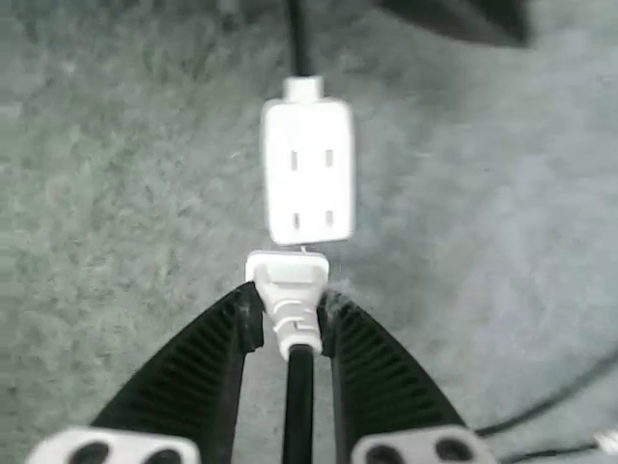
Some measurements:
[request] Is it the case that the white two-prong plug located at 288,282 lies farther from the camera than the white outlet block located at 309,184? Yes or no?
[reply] no
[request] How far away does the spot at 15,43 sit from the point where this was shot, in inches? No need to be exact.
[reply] 5
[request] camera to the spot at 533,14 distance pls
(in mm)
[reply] 166
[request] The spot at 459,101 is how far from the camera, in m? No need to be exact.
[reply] 0.17
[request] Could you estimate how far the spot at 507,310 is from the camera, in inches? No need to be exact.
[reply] 8
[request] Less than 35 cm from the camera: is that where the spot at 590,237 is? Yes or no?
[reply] yes
